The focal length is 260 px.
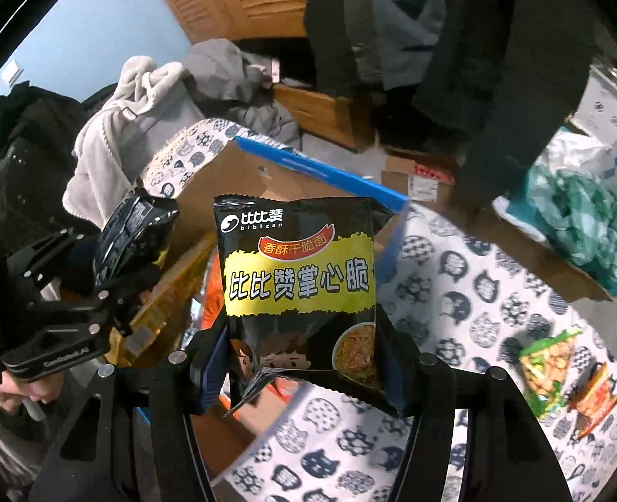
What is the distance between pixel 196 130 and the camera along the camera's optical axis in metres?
0.473

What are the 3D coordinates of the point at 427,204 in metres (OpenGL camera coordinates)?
(0.304, 0.117, -0.598)

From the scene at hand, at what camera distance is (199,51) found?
55.4 cm

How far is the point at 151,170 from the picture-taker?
45.9 cm

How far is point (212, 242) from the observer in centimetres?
28.8

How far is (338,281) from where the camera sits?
93 millimetres

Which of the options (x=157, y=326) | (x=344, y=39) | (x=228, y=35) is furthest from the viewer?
(x=228, y=35)

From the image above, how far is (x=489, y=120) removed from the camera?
0.246m

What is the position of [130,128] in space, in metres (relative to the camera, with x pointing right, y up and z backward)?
(-0.365, 0.250, -0.385)

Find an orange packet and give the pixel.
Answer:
(594, 395)

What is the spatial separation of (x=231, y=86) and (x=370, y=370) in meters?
0.788

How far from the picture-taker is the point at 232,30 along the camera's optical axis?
22.44 inches

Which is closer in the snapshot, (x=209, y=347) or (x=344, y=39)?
(x=209, y=347)

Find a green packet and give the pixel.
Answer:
[548, 369]

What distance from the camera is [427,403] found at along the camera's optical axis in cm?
5.5

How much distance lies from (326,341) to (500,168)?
0.346 metres

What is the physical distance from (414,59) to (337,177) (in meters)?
0.344

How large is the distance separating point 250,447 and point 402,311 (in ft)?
0.780

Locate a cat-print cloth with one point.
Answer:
(477, 291)

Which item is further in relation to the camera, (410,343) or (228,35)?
(228,35)
